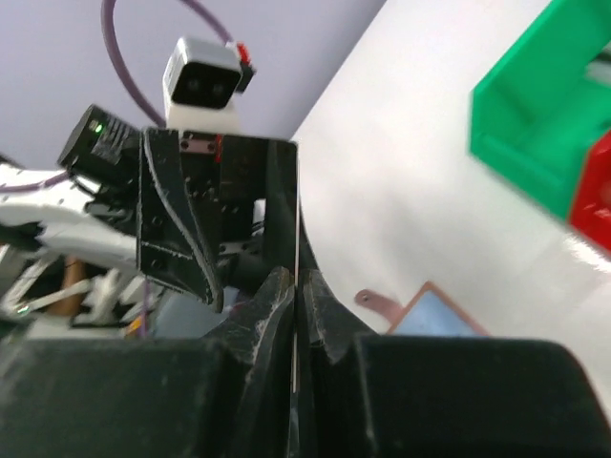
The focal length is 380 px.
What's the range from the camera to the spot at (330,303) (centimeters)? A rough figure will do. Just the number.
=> 10
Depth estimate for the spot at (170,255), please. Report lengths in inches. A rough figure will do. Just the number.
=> 9
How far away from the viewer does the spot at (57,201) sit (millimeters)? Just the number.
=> 421
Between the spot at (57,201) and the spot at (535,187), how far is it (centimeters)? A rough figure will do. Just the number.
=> 48
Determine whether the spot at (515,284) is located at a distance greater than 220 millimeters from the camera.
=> yes
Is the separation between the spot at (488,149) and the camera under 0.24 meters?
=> no
